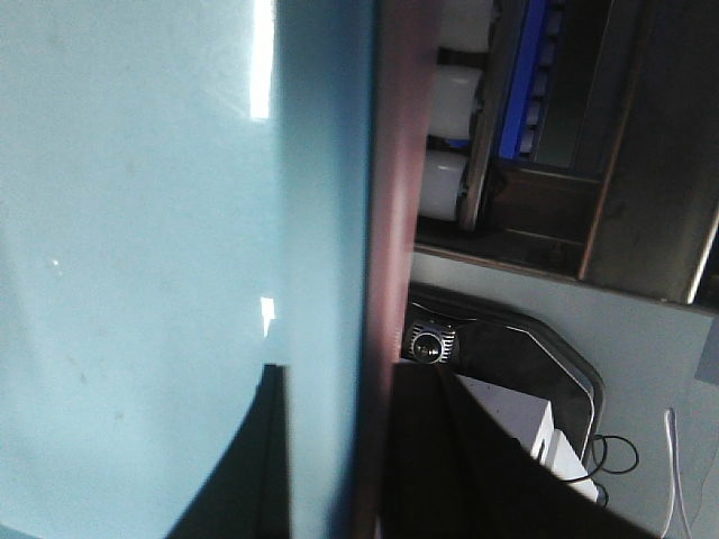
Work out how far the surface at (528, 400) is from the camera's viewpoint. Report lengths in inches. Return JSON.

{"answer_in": 32.5}

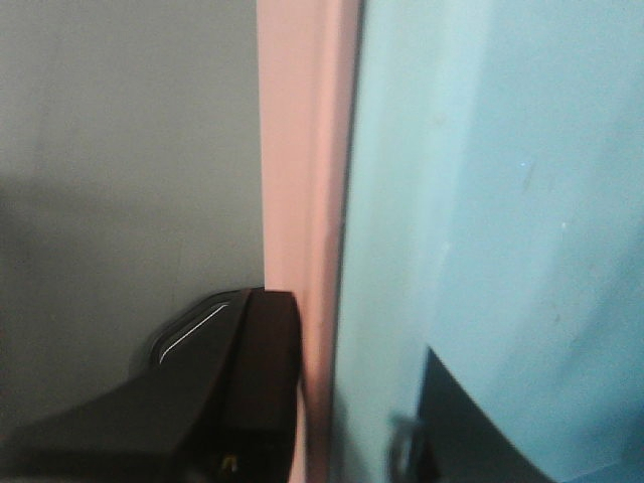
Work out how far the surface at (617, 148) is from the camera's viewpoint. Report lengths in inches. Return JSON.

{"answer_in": 7.0}

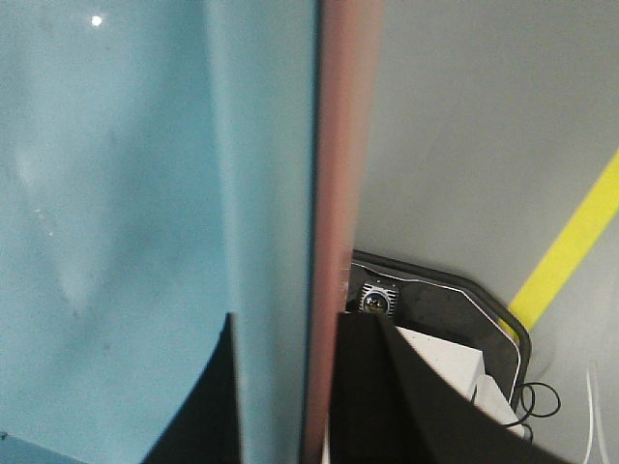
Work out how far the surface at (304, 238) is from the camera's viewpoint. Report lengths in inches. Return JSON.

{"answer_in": 3.5}

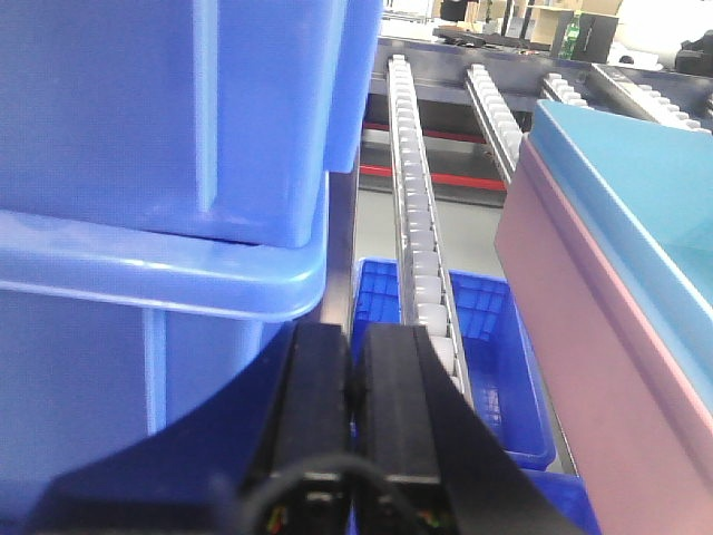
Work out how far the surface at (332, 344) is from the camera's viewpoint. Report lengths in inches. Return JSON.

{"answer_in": 4.3}

